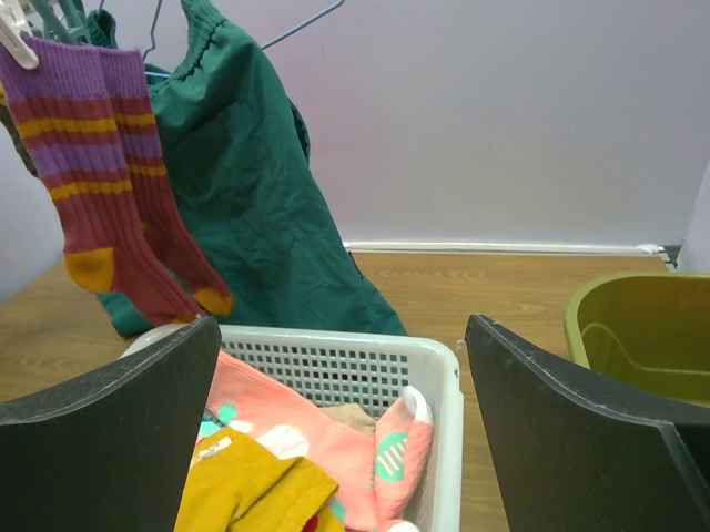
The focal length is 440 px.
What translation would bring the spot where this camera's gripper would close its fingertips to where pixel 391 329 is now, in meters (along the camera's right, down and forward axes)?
(0.046, 0.054, 0.378)

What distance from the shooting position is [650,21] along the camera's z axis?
0.522 meters

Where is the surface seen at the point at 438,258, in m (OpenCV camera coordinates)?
(0.134, -0.016, 0.723)

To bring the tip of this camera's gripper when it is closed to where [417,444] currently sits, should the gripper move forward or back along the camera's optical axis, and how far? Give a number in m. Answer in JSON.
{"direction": "forward", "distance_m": 0.211}

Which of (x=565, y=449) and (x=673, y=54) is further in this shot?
(x=673, y=54)

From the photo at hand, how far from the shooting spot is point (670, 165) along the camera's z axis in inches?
23.94

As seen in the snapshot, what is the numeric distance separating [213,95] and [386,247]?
0.440 metres

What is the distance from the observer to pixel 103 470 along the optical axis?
0.084 m

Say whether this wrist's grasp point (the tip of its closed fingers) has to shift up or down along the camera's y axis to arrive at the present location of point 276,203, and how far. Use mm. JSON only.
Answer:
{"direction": "up", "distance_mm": 85}

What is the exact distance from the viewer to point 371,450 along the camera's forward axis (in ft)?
1.343

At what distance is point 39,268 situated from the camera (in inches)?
34.92

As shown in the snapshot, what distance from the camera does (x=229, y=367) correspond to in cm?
46.7

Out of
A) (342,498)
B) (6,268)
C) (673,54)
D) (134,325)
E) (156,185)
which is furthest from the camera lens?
(6,268)

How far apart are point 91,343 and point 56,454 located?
2.218 ft

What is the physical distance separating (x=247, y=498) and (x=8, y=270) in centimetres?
77.7

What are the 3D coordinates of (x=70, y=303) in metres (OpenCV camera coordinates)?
(-0.497, 0.060, 0.744)

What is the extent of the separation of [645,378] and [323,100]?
1.829 feet

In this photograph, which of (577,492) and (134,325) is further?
(134,325)

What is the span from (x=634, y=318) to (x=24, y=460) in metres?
0.417

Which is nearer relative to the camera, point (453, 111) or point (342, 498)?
point (342, 498)

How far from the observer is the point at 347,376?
0.443 meters

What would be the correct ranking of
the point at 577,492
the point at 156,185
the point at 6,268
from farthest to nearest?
the point at 6,268
the point at 156,185
the point at 577,492

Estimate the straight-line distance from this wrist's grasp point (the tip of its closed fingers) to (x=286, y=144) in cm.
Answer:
29.0

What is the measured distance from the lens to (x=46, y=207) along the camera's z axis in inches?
35.51

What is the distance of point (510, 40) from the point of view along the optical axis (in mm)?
569

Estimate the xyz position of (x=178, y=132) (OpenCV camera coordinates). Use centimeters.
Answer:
(-17.3, -13.1, 41.7)

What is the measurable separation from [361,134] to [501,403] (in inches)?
24.83
